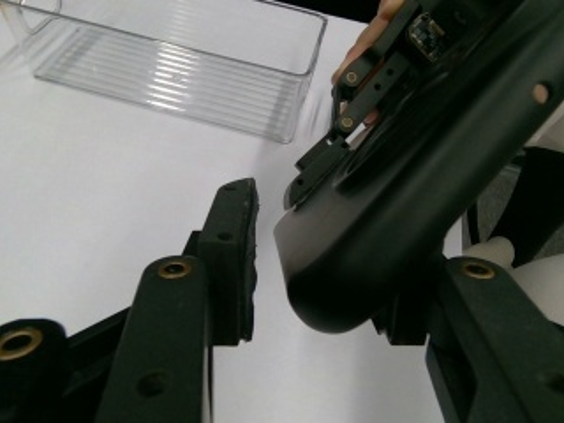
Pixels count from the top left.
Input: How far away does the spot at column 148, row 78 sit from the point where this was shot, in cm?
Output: 36.9 centimeters
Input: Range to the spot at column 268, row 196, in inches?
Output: 12.2 inches
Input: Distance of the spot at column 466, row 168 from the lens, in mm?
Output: 68 millimeters
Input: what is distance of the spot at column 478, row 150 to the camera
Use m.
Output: 0.068 meters
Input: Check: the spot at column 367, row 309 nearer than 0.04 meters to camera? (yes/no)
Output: no
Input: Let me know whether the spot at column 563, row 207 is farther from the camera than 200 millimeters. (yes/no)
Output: yes
